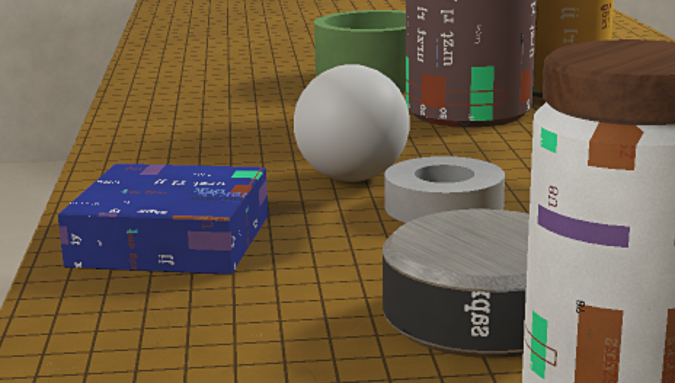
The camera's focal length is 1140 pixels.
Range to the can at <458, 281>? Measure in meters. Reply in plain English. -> Around 0.438 m.
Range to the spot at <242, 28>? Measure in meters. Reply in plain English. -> Around 1.140 m.
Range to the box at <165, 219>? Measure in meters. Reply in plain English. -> Around 0.530 m.
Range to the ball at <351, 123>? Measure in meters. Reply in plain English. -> Around 0.626 m.
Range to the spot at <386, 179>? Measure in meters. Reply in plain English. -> Around 0.608 m.
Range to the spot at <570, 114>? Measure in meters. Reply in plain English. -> Around 0.351 m.
